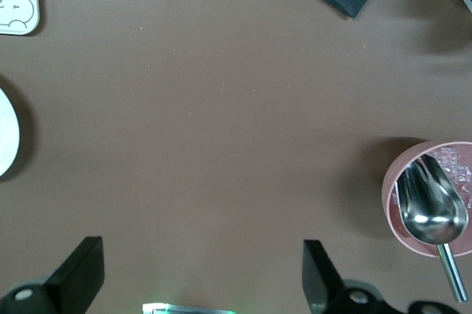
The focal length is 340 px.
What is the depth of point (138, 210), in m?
0.650
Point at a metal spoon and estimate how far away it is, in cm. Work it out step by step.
Pixel: (433, 209)
Opposite edges: (423, 242), (467, 213)
Size in the image = sqrt((467 - 423)^2 + (242 - 213)^2) = 53 px
True size: about 8.1 cm
Depth = focal length * true size / size in the image = 340 * 8.1 / 53 = 52.0 cm
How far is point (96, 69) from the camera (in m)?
0.587
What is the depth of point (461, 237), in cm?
57.3
